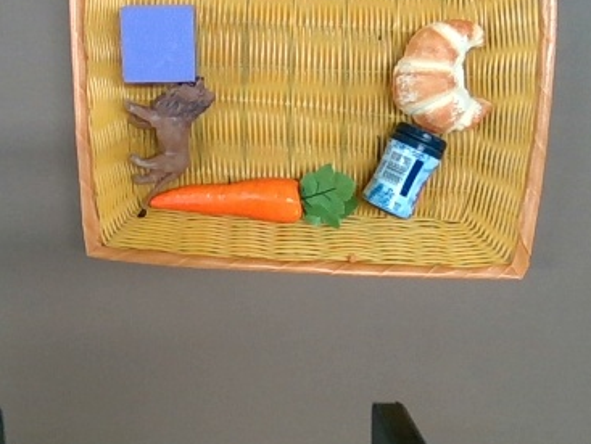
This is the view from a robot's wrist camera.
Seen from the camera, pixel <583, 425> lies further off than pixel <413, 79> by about 6 inches.
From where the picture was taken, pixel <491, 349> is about 26 inches away.
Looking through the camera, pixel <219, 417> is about 26 inches away.
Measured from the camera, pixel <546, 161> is 24 inches away.
